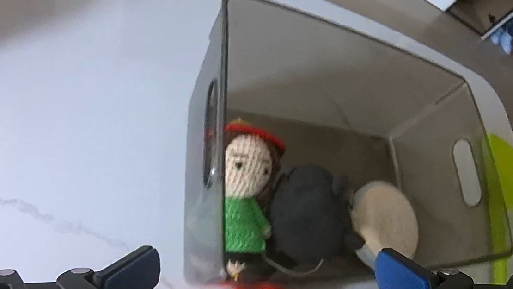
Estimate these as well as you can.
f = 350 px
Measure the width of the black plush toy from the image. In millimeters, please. 71 mm
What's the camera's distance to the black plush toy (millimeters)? 293 mm
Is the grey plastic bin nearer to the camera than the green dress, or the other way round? the green dress
